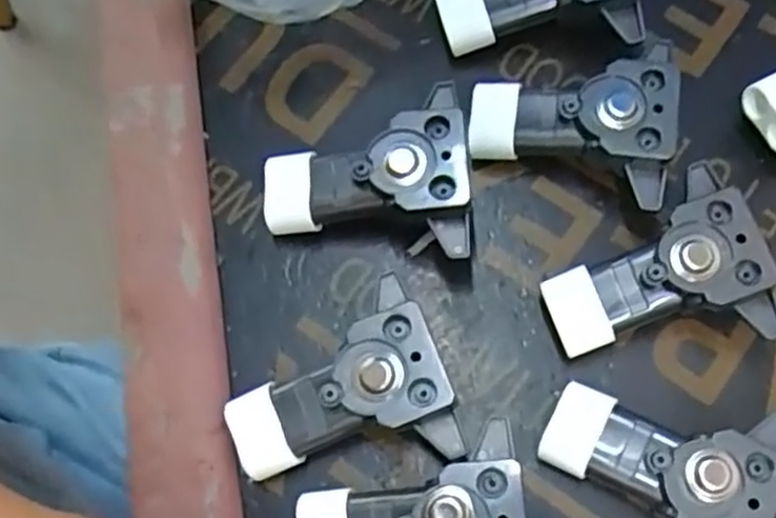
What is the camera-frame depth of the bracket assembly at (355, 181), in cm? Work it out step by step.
Edges: (264, 171), (470, 171)
Physical span across the view ≈ 6.5 cm
Span in the image = 470 - 264 = 206 px
Focal length ≈ 760 px
Distance from the camera = focal length · physical span / span in the image = 760 · 6.5 / 206 = 24.0 cm
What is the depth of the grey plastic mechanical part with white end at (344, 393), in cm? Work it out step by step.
Edges: (229, 433), (441, 359)
Physical span across the view ≈ 6.6 cm
Span in the image = √((441 - 229)² + (433 - 359)²) = 225 px
Distance from the camera = focal length · physical span / span in the image = 760 · 6.6 / 225 = 22.3 cm
